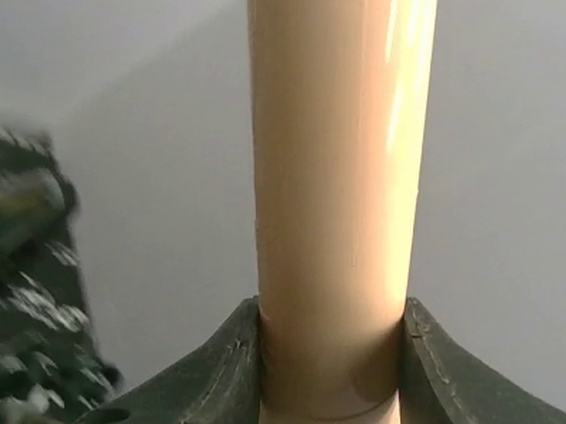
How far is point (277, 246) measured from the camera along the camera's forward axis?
10.9 centimetres

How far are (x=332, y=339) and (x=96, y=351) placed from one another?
2.427ft

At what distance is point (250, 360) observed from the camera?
106 mm

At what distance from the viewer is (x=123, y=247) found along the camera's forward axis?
32.13 inches

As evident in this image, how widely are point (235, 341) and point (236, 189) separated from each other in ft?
2.123

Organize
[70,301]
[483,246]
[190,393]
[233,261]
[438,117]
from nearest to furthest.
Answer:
1. [190,393]
2. [483,246]
3. [438,117]
4. [233,261]
5. [70,301]

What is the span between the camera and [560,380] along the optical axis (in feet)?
1.713

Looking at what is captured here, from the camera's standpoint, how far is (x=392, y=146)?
9.9 centimetres

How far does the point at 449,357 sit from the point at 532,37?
1.992 ft

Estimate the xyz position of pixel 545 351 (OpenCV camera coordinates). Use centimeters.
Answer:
(26.4, 14.1, 53.5)

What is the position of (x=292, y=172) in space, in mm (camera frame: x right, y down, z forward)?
(2, -7, 101)

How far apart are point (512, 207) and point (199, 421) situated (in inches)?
22.47

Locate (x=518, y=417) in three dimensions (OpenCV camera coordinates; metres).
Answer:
(0.030, 0.027, 0.069)

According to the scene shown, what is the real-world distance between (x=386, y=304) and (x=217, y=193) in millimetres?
662

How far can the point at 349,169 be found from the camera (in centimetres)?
9.8

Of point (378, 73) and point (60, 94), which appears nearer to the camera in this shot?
point (378, 73)

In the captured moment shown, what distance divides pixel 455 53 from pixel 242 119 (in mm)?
291

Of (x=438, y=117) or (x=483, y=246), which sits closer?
(x=483, y=246)

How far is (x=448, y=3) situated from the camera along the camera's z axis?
2.178ft

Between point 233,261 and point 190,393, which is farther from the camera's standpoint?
point 233,261

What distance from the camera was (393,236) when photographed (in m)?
0.107

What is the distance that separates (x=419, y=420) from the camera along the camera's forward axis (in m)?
0.098

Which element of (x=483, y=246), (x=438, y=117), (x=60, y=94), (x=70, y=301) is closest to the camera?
(x=483, y=246)
